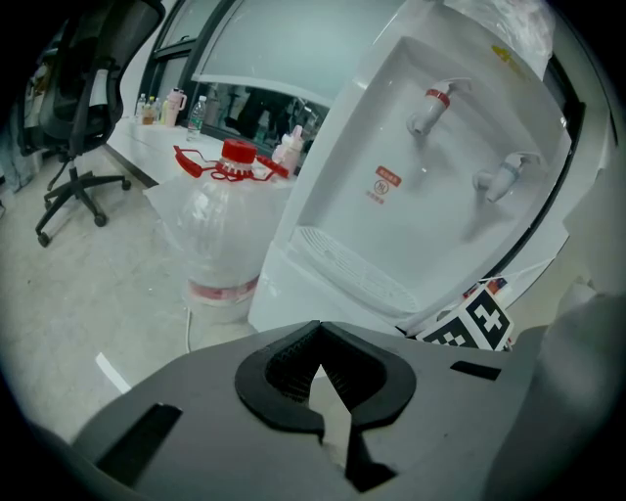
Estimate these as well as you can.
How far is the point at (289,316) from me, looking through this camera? 331 millimetres
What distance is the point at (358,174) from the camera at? 178 millimetres
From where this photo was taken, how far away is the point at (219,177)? 207 millimetres
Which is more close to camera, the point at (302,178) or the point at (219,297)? The point at (302,178)
